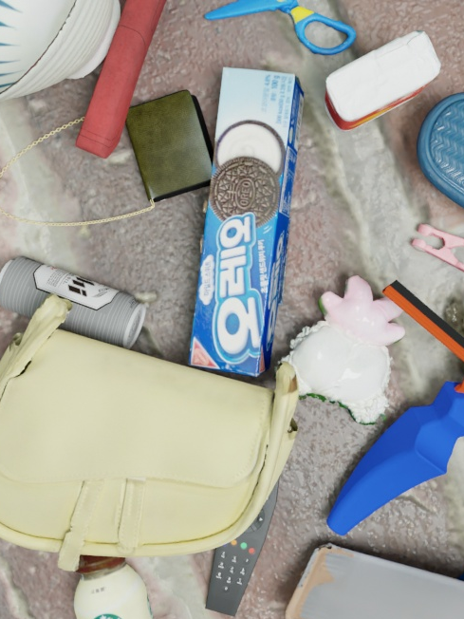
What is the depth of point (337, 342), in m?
0.66
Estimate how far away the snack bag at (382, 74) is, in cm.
62.9
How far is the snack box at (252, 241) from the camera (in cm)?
66.4
